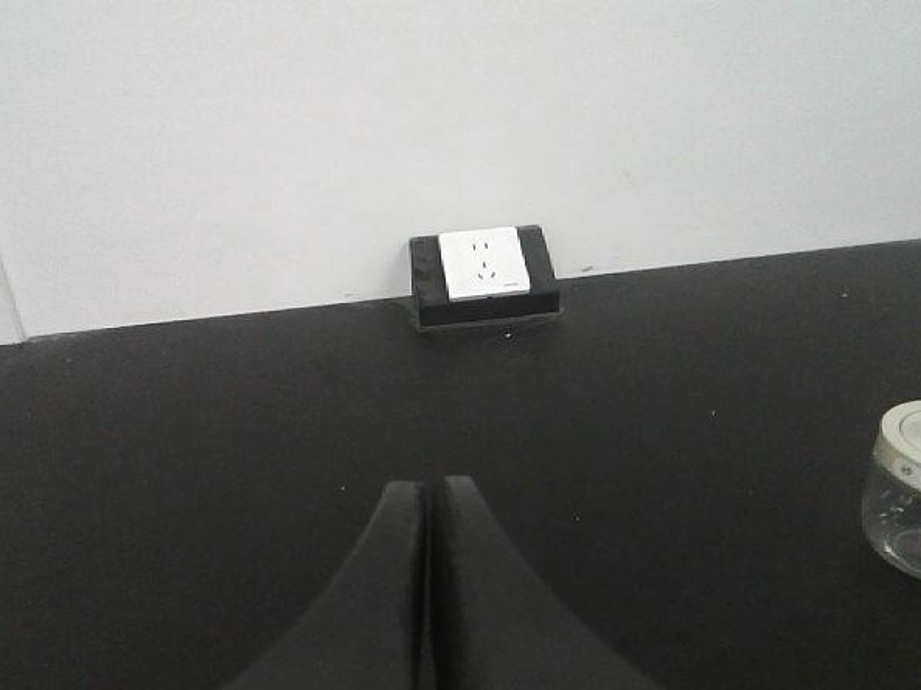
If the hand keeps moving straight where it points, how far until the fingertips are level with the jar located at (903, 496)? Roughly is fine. 25 cm
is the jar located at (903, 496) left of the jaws no
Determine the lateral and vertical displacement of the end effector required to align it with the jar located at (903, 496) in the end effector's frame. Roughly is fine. 26 cm right, 16 cm down
